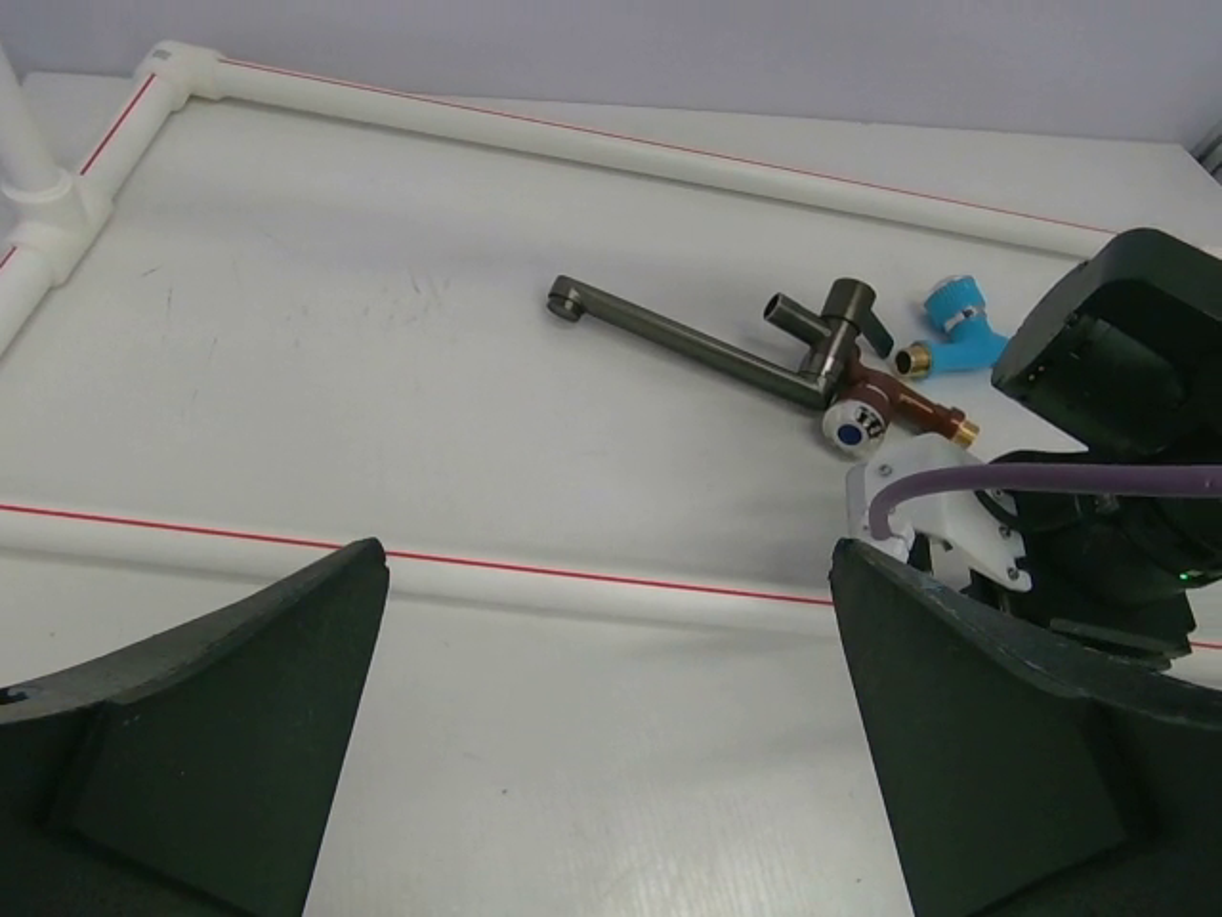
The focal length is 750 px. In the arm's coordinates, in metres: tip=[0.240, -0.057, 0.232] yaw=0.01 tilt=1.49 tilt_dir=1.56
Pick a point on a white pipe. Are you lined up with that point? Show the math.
White pipe: at (117, 539)
Going straight down, the gripper lands at: (518, 794)
Gap right in the picture ≈ -0.204 m
Gap up in the picture ≈ 0.108 m
Picture right, in the arm's axes = (cos(yaw), sin(yaw)) = (cos(0.01), sin(0.01)) = (1.000, 0.010)
Picture up, in the arm's axes = (-sin(yaw), cos(yaw)) = (-0.010, 1.000)
Move = gap right × picture right + gap up × picture up = -0.204 × (1.000, 0.010) + 0.108 × (-0.010, 1.000) = (-0.205, 0.106) m
Target = tip + move = (0.240, -0.057) + (-0.205, 0.106) = (0.035, 0.049) m
Length of the move = √((-0.205)² + 0.106²) = 0.231 m
Lined up (within 0.02 m)? 0.231 ≥ 0.02, so no
